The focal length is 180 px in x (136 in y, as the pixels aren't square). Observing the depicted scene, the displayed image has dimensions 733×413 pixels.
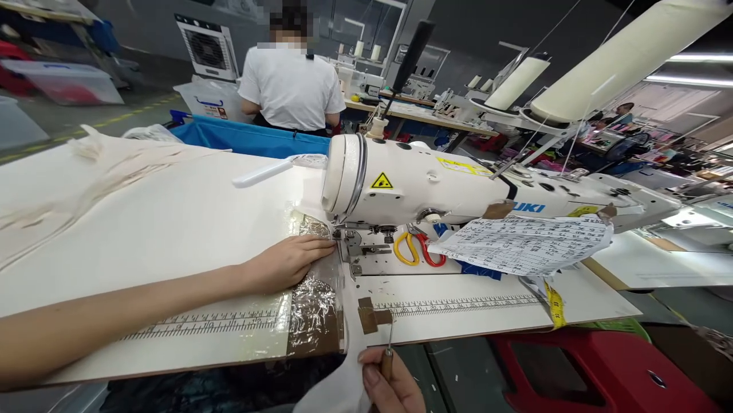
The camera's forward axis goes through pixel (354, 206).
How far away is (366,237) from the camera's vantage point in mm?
373

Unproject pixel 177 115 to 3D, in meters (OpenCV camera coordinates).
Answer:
(-0.620, -0.424, 0.635)

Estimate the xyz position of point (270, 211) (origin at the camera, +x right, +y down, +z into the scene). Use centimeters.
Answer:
(-16.9, 1.2, 36.3)

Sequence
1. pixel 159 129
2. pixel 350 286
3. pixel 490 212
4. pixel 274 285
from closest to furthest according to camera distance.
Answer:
pixel 490 212
pixel 274 285
pixel 350 286
pixel 159 129

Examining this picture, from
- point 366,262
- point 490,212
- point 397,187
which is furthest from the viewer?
point 366,262

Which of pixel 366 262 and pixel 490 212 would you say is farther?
pixel 366 262

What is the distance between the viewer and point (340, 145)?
0.163m

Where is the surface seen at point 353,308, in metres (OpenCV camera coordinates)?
(-0.002, 0.189, 0.255)

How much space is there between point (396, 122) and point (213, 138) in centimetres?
144.2

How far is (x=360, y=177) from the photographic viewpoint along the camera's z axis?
0.526ft

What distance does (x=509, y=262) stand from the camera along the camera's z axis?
11.44 inches

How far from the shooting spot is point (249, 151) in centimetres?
70.9

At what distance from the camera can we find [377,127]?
0.184 meters

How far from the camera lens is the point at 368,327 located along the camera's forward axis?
249 mm

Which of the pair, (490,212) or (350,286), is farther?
(350,286)

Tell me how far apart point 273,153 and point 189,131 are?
30.8 cm

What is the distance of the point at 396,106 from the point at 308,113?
844 mm

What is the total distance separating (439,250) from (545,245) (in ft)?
0.467

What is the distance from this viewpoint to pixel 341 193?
166 millimetres

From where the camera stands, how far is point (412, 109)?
150.5cm

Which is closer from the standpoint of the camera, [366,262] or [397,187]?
[397,187]

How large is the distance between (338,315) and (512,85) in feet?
2.121

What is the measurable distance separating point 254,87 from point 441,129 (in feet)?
5.397
